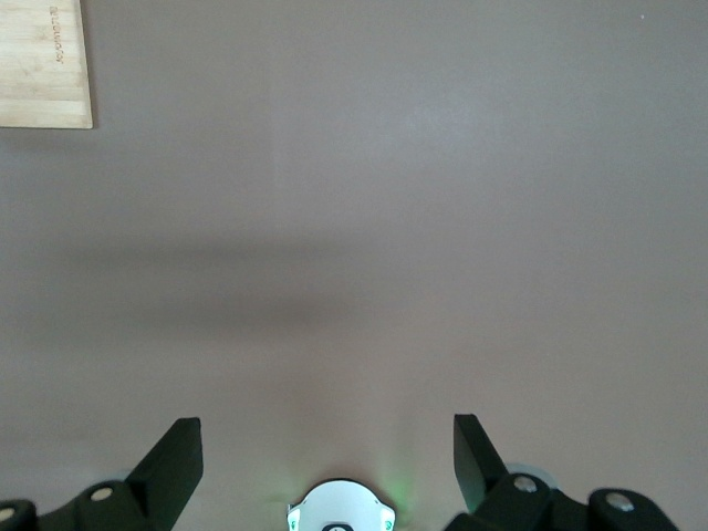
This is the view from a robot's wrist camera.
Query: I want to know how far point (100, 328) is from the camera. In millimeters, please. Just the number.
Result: 684
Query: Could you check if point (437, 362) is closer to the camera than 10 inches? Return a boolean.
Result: False
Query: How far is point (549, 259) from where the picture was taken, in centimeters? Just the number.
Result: 64.6
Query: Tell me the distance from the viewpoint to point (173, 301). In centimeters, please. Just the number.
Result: 67.2
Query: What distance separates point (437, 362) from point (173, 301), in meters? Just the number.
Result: 0.430
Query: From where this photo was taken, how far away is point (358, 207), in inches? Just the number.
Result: 25.0
